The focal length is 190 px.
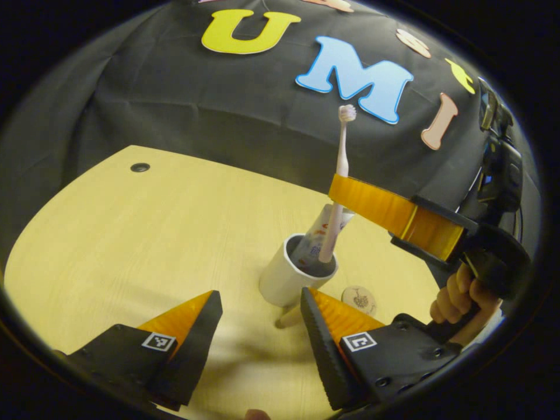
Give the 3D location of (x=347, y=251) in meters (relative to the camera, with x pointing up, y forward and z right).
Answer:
(-0.121, 0.462, 0.182)

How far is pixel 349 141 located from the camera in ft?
1.96

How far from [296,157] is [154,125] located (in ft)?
1.78

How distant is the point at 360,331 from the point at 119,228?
386 millimetres

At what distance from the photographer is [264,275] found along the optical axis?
10.55 inches

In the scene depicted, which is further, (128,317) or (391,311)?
(391,311)

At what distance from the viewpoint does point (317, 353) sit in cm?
7.4

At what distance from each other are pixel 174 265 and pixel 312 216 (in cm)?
39.9

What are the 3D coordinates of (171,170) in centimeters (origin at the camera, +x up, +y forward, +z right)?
(13.7, 47.0, -31.6)

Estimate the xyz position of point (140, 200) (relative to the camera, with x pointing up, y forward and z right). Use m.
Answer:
(0.028, 0.329, -0.307)

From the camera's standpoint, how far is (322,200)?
2.150 feet

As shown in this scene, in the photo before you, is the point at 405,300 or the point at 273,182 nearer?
the point at 405,300

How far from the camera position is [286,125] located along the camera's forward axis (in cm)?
56.0

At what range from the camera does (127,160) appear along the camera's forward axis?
16.97 inches

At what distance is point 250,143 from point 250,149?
1.02 inches

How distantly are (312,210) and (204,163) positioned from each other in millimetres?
396

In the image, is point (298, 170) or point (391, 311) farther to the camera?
point (298, 170)

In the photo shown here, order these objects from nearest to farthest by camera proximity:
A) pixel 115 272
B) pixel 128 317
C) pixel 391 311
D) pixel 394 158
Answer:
1. pixel 128 317
2. pixel 115 272
3. pixel 391 311
4. pixel 394 158

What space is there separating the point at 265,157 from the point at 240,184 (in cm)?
16.1

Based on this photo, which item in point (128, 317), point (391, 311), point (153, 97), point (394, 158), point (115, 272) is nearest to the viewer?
point (128, 317)

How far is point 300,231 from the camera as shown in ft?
1.50

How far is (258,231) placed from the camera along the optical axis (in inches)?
15.69

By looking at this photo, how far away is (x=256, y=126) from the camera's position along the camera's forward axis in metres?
0.56
